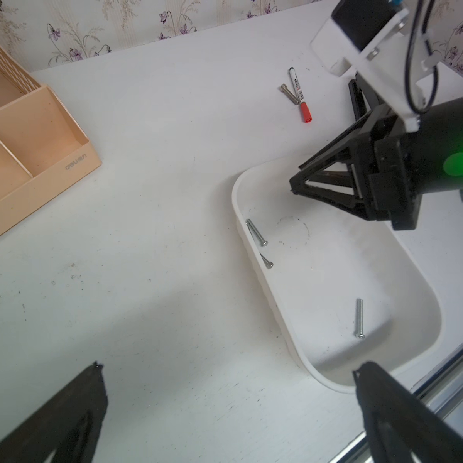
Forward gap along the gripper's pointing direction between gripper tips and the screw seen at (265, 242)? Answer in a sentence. Along the gripper's pointing direction, the screw seen at (265, 242) lies ahead of the fingertips by 23.7 cm.
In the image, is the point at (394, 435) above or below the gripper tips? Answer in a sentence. The point at (394, 435) appears below the gripper tips in the image.
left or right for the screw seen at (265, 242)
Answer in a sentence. To grasp the screw seen at (265, 242), the jaws have to slide right.
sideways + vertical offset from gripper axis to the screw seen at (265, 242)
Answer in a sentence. The gripper should go 4.1 cm to the right and 8.3 cm down.
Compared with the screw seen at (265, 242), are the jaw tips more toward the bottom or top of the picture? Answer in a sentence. The jaw tips are nearer the bottom of the picture than the screw seen at (265, 242).
